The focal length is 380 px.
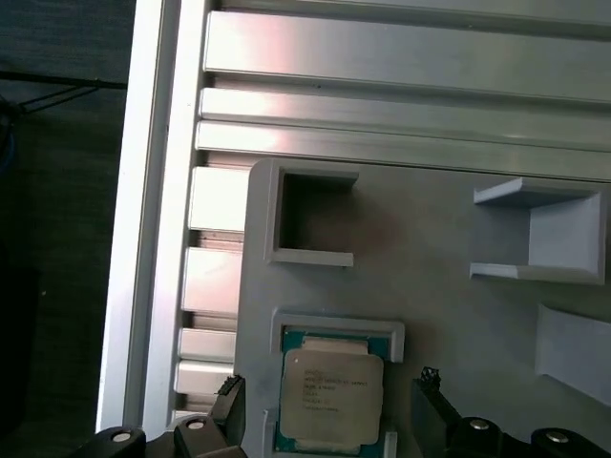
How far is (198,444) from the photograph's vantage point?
0.303 feet

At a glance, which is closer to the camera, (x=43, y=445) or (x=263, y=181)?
(x=263, y=181)

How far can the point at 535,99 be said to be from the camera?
18.7 cm

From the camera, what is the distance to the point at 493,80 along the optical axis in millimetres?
187

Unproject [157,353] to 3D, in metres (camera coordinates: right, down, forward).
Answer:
(-0.072, 0.058, 0.184)

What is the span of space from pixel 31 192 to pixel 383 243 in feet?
3.85

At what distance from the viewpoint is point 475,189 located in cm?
17.8

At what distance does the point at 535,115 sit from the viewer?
0.19 m

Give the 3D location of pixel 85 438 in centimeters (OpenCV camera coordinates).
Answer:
(-58.5, 54.7, 100.0)

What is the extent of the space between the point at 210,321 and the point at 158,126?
10.1cm

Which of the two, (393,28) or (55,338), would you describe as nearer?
(393,28)

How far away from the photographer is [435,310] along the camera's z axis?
0.581 ft

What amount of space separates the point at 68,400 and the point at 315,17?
46.21 inches

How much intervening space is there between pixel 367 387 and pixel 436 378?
2.9 centimetres

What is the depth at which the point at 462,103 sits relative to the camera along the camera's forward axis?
0.19m

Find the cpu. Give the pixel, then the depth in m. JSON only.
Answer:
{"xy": [331, 391], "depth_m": 0.160}

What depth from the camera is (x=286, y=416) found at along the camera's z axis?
0.527ft
